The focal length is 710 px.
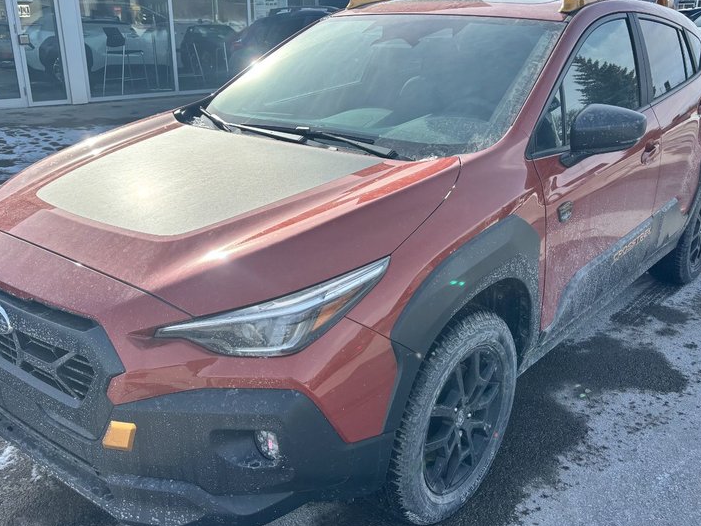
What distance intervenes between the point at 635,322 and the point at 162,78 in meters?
10.8

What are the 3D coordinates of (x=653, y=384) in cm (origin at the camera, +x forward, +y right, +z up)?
(352, 148, -60)

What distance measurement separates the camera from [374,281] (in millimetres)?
2041

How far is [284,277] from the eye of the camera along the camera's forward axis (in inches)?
76.4

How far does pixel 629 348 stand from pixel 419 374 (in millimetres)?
2120

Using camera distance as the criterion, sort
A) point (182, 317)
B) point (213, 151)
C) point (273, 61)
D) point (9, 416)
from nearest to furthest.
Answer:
1. point (182, 317)
2. point (9, 416)
3. point (213, 151)
4. point (273, 61)

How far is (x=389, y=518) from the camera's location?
2.49 metres

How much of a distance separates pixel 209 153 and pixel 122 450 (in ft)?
4.26

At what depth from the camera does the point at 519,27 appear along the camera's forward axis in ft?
10.0

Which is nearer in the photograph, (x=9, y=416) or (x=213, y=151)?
(x=9, y=416)

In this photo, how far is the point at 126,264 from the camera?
2030mm

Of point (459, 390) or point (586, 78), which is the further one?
point (586, 78)

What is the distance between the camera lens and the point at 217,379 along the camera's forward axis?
1882 mm

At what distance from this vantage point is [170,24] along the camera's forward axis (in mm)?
12754

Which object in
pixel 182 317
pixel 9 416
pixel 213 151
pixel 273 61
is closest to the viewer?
pixel 182 317

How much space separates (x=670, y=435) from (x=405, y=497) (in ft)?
4.75

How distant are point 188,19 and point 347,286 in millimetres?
12277

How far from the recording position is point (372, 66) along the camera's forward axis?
3261 millimetres

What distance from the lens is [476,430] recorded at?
268 cm

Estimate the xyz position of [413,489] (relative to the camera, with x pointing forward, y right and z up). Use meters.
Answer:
(2.30, 0.20, -0.73)

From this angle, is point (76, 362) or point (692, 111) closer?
point (76, 362)

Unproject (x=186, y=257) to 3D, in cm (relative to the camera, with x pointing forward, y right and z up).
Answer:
(202, -47, 2)

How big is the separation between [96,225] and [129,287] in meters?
0.40
